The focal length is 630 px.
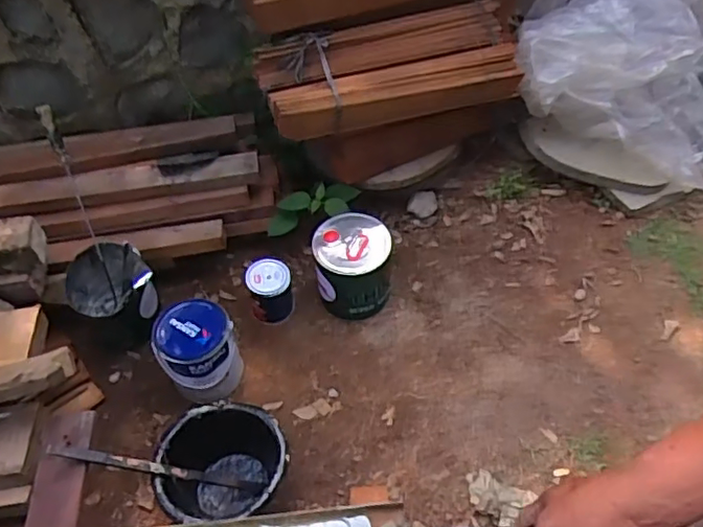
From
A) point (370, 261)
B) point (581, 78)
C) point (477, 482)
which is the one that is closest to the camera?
point (477, 482)

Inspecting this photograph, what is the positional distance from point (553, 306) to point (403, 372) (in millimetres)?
426

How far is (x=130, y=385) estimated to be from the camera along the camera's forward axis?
1.51 meters

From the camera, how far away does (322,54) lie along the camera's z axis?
4.858ft

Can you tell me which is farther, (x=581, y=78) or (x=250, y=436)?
(x=581, y=78)

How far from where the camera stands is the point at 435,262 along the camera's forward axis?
1677mm

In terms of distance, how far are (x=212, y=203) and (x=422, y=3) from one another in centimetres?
71.4

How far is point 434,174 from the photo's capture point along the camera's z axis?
1739 mm

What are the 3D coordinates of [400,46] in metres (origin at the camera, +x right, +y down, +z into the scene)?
(0.118, -0.525, 1.523)

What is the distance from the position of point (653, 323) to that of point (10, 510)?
59.06 inches

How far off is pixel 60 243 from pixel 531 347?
1182 millimetres

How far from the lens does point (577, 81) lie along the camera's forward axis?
1624 mm

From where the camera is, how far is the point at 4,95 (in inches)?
67.20

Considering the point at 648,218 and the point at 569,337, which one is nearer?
the point at 569,337

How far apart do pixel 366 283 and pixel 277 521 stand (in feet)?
2.06

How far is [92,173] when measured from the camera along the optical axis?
1562mm

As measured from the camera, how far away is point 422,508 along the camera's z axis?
129.6cm

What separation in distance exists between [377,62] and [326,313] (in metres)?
0.63

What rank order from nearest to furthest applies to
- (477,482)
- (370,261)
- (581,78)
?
1. (477,482)
2. (370,261)
3. (581,78)

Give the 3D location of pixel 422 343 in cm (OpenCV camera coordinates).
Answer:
(17.2, 19.5, 153.5)

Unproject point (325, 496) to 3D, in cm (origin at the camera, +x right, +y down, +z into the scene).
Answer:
(-5.3, 48.6, 131.4)

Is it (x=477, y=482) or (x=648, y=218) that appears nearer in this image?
(x=477, y=482)

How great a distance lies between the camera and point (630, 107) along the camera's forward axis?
1.72m
